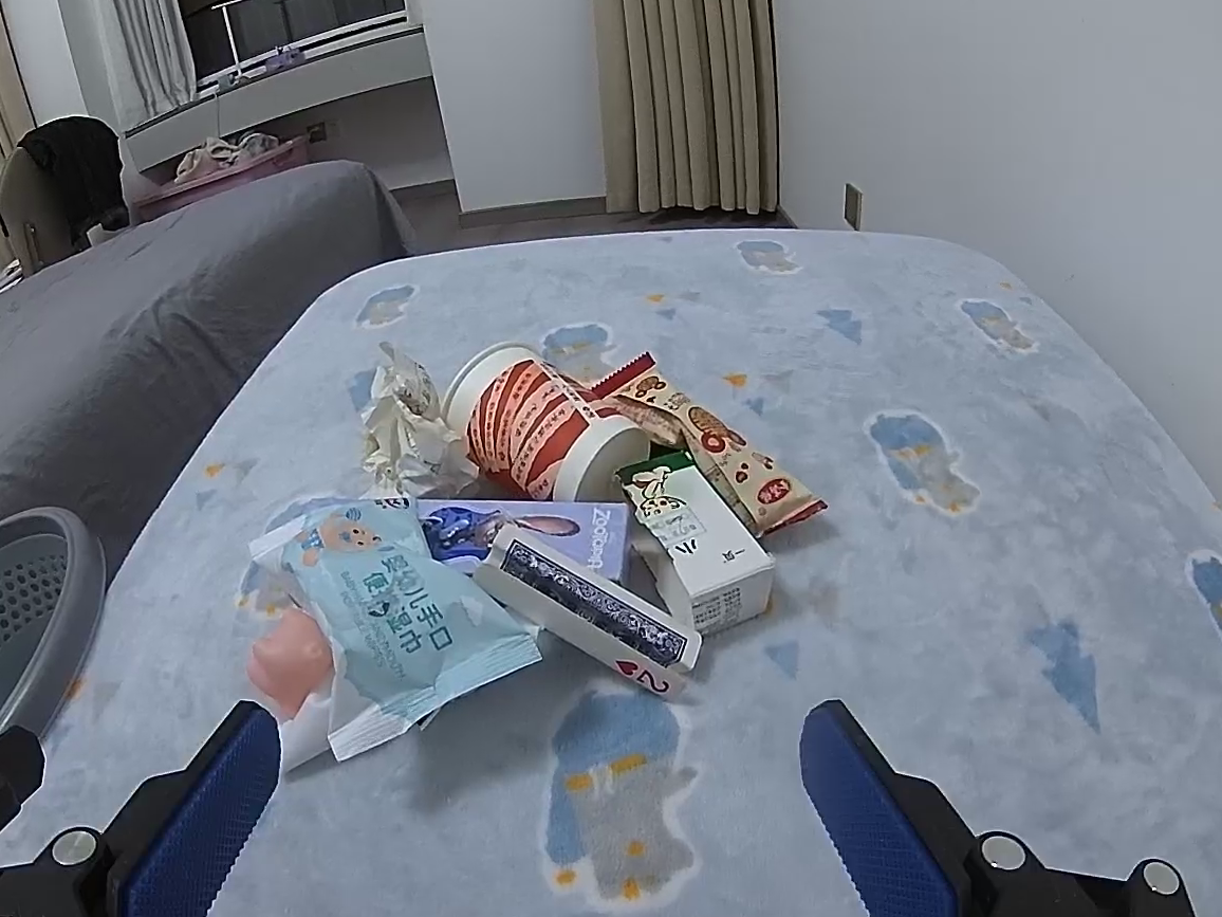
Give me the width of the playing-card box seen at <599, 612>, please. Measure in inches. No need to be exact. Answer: 1 in.
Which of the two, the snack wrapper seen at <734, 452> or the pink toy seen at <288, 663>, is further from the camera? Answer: The snack wrapper.
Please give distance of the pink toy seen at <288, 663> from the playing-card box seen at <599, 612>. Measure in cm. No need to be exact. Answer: 12 cm.
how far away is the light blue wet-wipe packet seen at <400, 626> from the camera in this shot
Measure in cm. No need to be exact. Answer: 21 cm.
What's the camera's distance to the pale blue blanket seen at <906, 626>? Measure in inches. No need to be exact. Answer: 9 in.
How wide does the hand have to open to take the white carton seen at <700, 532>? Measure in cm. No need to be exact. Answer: 4 cm.
